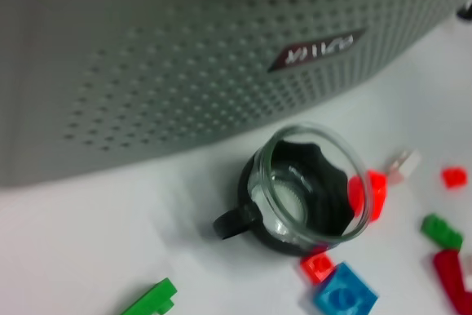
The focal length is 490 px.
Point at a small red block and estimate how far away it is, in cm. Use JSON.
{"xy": [318, 266], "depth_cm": 30.9}
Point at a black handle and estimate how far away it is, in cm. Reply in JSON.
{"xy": [236, 221], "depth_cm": 27.1}
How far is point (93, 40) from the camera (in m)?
0.16
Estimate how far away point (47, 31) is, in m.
0.14
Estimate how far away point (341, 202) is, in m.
0.32
